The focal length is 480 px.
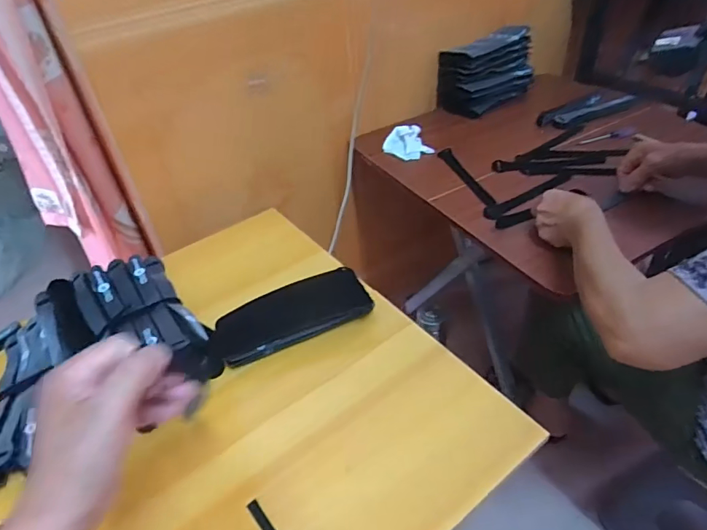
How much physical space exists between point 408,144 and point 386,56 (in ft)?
0.57

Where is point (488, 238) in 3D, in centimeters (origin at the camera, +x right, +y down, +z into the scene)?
(20.4, -4.0, 71.8)

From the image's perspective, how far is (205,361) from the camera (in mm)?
568

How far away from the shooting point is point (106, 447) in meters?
0.29

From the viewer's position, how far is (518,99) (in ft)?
3.45

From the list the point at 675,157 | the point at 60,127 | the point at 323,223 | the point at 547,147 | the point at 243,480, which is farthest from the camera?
the point at 323,223

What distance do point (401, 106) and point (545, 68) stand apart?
0.51 m

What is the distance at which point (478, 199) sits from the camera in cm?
78.9

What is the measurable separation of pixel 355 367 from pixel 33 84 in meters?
0.65

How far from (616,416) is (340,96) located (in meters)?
0.88

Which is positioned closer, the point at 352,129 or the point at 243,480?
the point at 243,480

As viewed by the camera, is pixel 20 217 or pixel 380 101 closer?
pixel 380 101

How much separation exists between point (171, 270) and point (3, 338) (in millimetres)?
234

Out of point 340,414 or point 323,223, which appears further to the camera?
point 323,223

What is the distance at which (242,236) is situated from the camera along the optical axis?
31.55 inches

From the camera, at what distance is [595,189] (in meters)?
0.79

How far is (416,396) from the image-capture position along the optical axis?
1.865ft

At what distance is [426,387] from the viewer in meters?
0.57

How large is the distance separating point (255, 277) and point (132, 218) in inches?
14.66

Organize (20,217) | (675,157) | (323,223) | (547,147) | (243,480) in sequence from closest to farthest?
(243,480), (675,157), (547,147), (323,223), (20,217)

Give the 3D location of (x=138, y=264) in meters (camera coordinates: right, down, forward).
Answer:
(-0.293, 0.000, 0.651)

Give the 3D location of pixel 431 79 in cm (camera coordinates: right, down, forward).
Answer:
(16.7, -39.5, 101.4)

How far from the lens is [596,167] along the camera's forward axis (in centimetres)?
82.0
